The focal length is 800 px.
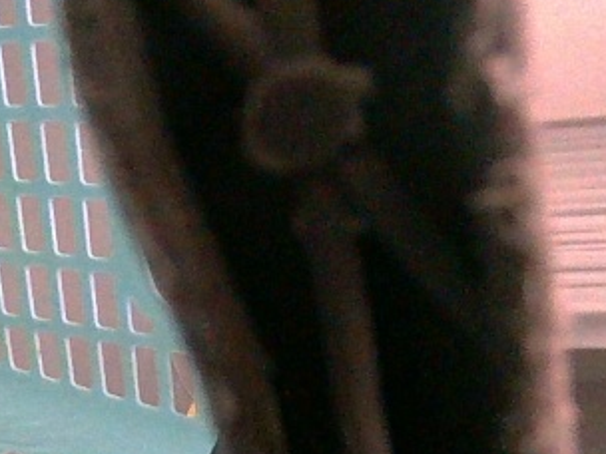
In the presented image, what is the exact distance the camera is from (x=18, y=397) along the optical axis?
12.03 inches

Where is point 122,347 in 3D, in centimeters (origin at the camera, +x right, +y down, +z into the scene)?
(-6.6, 4.4, 28.4)

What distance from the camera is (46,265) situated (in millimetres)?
287

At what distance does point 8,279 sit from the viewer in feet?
0.970

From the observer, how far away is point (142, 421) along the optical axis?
28.6 cm

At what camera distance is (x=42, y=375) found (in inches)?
11.87

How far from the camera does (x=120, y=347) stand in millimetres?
285

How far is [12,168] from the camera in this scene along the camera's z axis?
0.280 metres

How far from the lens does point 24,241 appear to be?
0.288m

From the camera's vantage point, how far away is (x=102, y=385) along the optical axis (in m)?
0.291
